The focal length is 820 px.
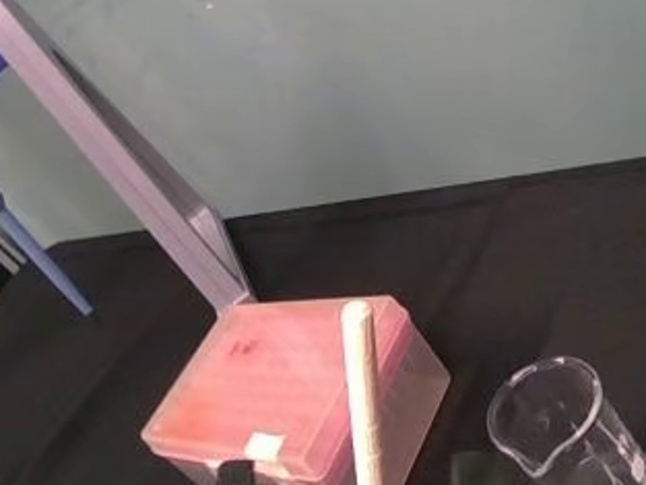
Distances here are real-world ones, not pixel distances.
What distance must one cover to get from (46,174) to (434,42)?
0.913 meters

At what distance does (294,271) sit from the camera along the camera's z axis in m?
0.529

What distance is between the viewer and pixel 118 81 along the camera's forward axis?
109.2 centimetres

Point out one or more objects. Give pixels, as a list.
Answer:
- rod (366, 479)

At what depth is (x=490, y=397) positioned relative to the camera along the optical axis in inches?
13.83

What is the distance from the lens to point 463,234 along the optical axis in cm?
44.6

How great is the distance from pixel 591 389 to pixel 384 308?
104mm

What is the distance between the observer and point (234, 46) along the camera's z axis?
920 mm

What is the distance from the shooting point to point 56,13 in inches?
40.83

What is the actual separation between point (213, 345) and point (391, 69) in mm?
504

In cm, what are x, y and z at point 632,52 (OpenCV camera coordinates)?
(26.1, -16.1, 68.3)

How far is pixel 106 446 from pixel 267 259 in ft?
0.525

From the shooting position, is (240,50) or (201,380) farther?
(240,50)

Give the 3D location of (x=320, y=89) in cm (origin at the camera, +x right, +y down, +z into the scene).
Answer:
(-0.3, -17.3, 91.0)

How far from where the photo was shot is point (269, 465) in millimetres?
321

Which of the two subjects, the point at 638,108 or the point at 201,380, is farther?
the point at 638,108

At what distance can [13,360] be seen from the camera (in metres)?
0.714

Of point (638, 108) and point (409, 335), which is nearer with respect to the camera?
point (409, 335)
